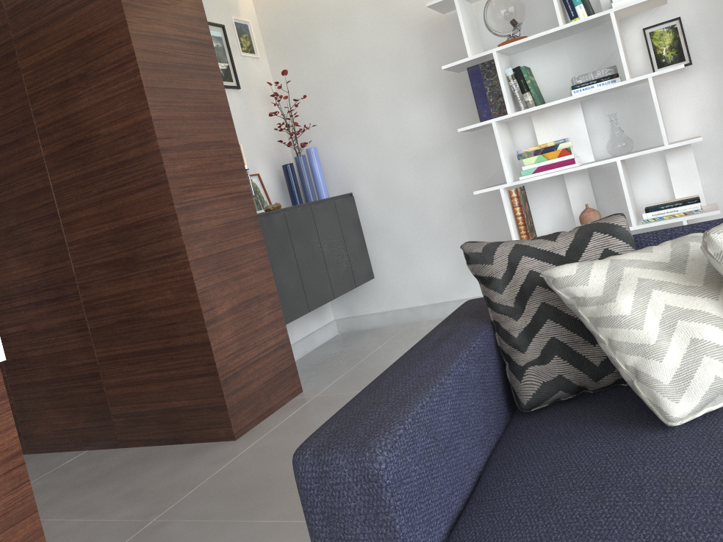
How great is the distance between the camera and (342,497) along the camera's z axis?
1.01 meters

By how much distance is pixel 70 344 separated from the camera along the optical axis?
10.4ft

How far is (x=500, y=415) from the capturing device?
1457 millimetres

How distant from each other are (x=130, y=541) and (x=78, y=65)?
195 cm

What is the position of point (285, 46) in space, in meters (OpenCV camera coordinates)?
(-0.51, -1.51, 4.24)

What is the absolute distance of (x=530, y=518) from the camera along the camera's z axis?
1048mm

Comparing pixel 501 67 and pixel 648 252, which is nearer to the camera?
pixel 648 252

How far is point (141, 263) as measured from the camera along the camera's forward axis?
9.38 feet

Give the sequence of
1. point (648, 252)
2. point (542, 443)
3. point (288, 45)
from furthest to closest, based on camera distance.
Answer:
point (288, 45), point (648, 252), point (542, 443)

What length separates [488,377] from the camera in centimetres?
144

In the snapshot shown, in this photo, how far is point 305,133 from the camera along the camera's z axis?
14.2ft

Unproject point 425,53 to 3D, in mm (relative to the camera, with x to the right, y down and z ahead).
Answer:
(391, -1321, 3838)

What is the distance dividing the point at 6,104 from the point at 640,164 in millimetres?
3241

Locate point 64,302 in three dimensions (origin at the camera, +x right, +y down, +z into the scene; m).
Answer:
(-1.42, 0.15, 3.13)

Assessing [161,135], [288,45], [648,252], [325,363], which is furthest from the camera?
[288,45]

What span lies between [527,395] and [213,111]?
2.17 metres

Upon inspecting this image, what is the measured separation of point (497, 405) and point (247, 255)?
187cm

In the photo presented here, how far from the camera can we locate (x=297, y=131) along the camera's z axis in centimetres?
424

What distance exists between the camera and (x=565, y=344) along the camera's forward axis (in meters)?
1.44

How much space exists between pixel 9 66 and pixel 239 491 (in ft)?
7.31

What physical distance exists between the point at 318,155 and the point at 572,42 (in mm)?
1696

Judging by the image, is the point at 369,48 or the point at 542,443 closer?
the point at 542,443

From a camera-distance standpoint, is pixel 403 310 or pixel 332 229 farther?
pixel 403 310
